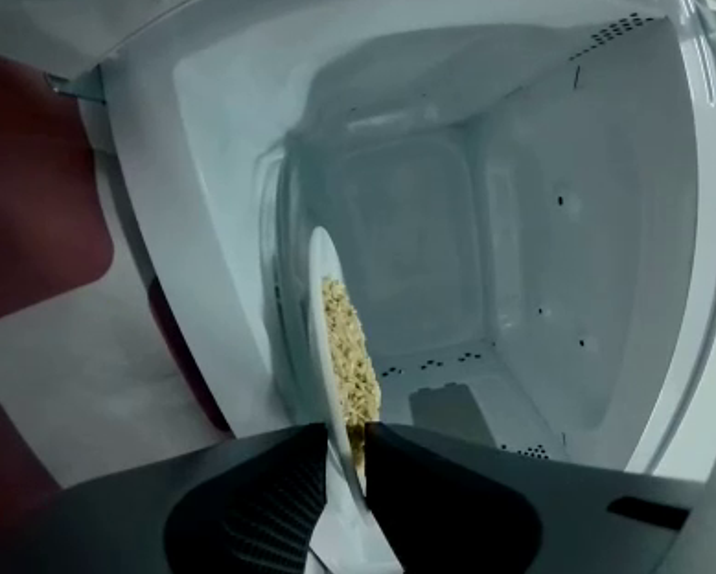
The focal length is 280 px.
The nearer to the camera, of the point at x=562, y=137 and the point at x=124, y=218, is the point at x=124, y=218.
The nearer to the camera, of the point at x=542, y=81 and the point at x=387, y=284, is the point at x=542, y=81.
The nearer to the camera, of the point at x=523, y=118 and the point at x=483, y=179, is the point at x=523, y=118.
The distance from the camera to the point at x=473, y=436 is 0.23 m.
